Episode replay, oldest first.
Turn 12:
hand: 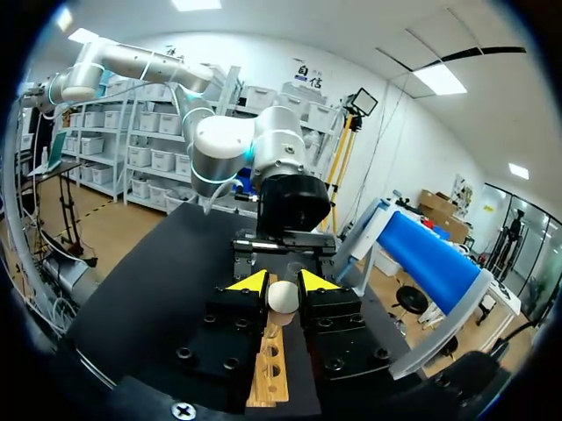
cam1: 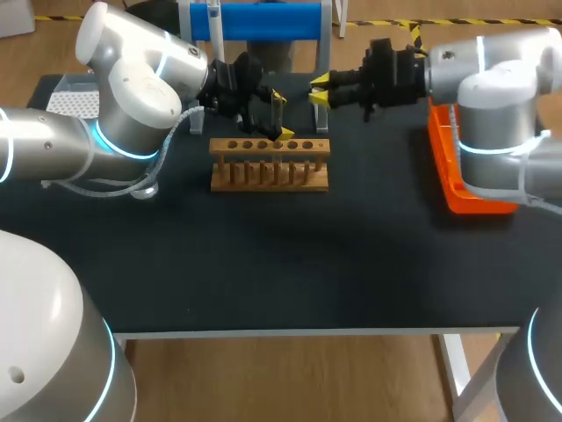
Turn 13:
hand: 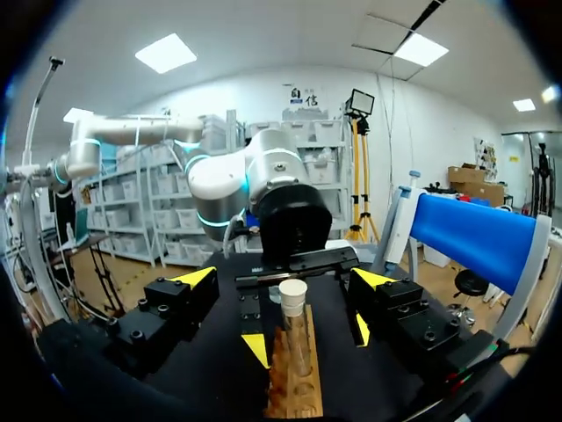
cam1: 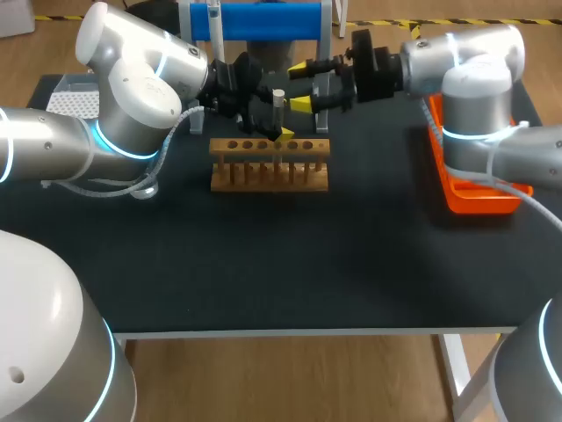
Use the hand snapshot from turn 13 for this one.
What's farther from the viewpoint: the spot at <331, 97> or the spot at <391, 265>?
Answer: the spot at <331, 97>
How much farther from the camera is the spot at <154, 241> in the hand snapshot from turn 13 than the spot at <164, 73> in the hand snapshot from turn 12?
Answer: 5.9 ft
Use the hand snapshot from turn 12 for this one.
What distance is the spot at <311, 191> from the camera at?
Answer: 0.6 ft
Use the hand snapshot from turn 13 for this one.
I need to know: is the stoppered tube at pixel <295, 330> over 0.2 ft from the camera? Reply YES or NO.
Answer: YES
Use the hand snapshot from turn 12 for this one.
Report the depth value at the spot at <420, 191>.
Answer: 8.9 ft
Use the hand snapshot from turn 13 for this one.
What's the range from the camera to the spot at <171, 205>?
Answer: 7.7 ft
